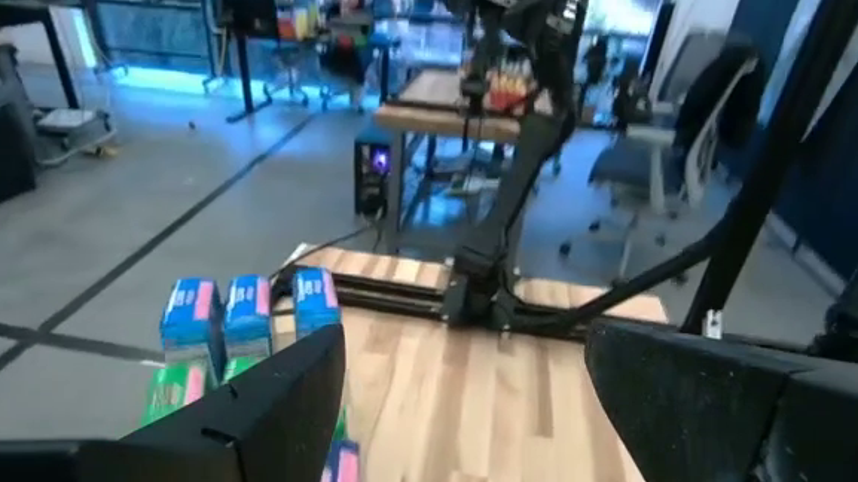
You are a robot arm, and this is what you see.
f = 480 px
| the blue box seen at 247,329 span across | 4.0cm. |
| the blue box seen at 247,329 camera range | 42.9cm. |
